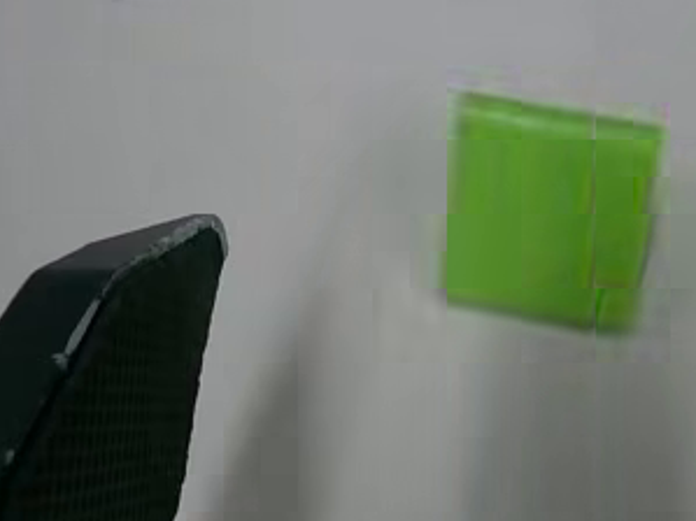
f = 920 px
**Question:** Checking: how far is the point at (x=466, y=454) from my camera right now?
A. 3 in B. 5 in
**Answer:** B

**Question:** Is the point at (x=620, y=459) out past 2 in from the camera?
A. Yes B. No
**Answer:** A

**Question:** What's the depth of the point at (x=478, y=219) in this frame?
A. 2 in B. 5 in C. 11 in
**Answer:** B

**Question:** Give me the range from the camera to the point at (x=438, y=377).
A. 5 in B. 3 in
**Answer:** A

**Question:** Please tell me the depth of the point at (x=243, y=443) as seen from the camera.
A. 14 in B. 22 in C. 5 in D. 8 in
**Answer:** C

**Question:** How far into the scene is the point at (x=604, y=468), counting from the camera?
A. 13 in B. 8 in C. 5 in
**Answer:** C

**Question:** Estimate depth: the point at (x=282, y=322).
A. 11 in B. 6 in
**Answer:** B

